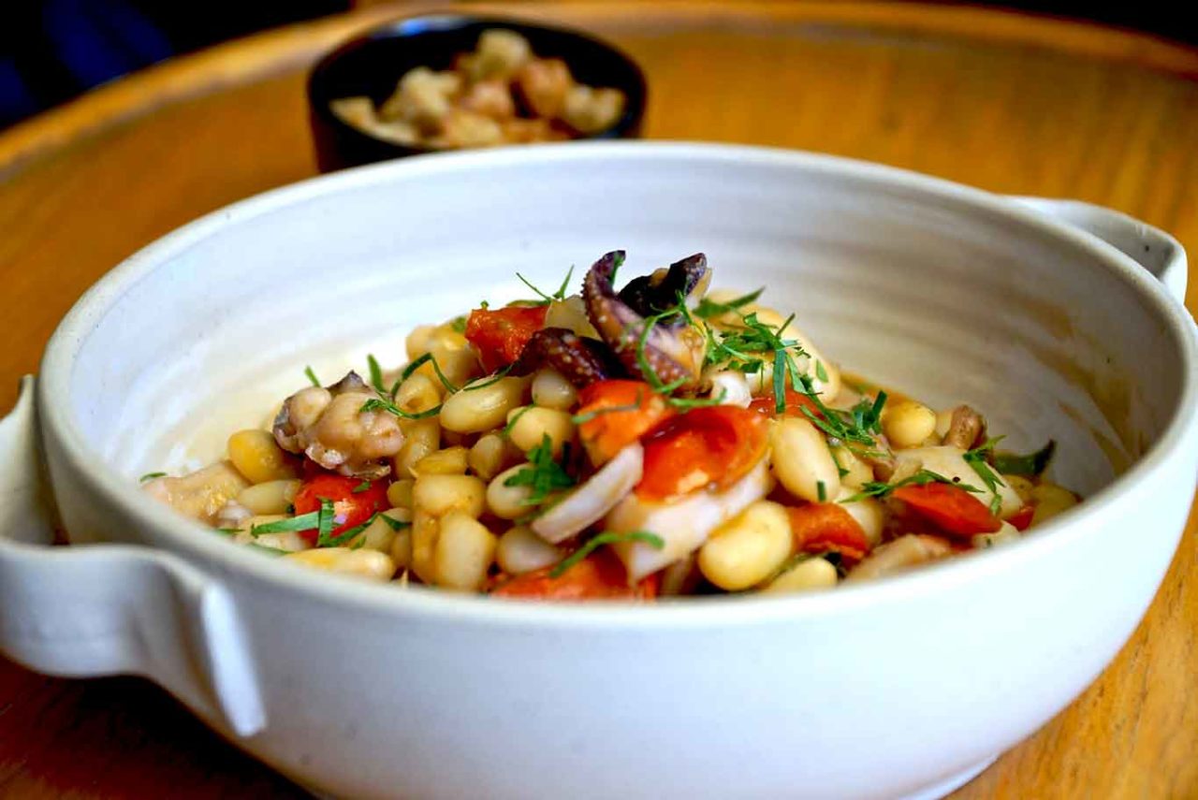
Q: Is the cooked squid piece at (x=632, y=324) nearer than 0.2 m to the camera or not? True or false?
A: false
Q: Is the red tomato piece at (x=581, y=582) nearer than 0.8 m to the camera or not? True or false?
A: true
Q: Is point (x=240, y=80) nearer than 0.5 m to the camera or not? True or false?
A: false
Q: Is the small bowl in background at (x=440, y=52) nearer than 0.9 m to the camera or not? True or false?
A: true
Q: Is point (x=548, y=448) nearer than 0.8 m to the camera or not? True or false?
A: true
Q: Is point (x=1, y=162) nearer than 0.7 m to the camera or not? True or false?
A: true
